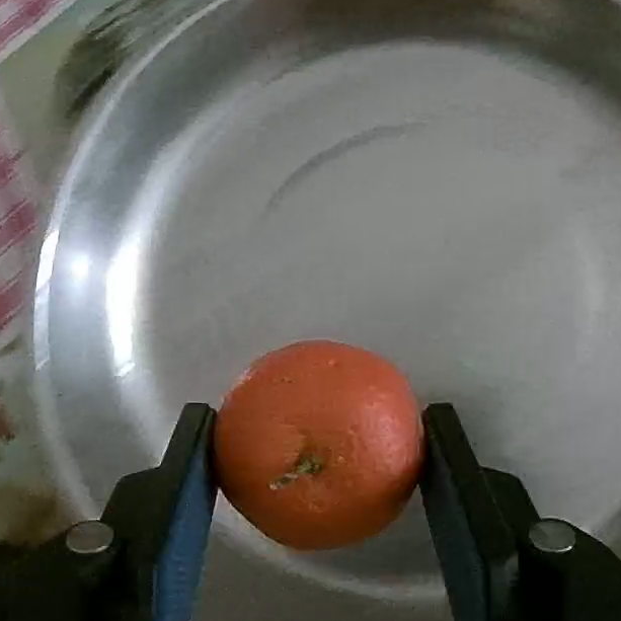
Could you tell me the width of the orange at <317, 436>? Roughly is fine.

4 centimetres.

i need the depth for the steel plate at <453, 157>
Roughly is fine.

20 centimetres.

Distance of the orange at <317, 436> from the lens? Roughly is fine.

10 centimetres.

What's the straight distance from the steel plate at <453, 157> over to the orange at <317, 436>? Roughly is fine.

13 centimetres.

